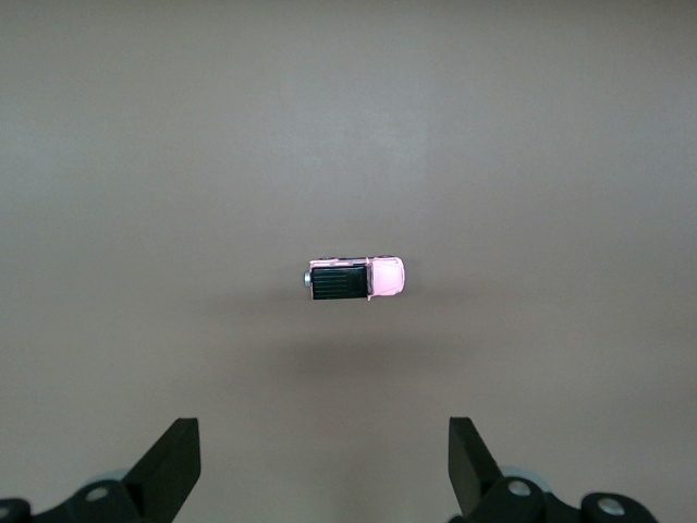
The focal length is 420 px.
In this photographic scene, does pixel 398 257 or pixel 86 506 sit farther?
pixel 398 257

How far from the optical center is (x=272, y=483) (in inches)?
24.79

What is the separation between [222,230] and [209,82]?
0.193 m

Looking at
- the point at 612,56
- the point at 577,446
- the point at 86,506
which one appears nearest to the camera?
the point at 86,506

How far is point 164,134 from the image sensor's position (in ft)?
1.831

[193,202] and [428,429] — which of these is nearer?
[193,202]

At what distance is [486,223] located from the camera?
56.9 centimetres

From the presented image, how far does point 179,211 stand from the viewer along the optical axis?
0.573 meters

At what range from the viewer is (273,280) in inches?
23.06

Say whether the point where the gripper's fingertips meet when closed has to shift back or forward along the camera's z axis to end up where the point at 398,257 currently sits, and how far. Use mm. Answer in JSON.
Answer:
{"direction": "forward", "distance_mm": 414}

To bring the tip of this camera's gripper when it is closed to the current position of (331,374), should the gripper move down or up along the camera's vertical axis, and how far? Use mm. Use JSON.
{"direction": "down", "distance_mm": 92}

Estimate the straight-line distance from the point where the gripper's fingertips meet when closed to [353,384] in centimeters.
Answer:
45.4

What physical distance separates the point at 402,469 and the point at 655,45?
2.184 feet

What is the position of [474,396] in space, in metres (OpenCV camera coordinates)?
(0.176, 0.187, 0.605)

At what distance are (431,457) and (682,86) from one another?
60.3cm

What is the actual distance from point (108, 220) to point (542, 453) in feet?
2.311

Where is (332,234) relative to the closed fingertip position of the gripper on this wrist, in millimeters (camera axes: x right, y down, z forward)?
(-16, -105, 411)

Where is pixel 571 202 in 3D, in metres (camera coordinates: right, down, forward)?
(0.294, -0.086, 0.563)

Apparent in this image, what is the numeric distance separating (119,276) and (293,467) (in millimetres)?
375

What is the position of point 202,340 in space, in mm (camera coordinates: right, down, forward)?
(-213, 106, 599)

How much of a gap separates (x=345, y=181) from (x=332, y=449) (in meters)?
0.388

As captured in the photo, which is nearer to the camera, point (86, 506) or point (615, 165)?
point (86, 506)

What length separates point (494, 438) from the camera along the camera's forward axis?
614mm

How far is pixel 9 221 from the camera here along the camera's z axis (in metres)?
0.578

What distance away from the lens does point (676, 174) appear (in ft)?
1.823

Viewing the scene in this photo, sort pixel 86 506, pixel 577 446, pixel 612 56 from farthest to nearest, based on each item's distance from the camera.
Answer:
pixel 577 446 > pixel 612 56 > pixel 86 506

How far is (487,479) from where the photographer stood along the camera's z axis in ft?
0.372
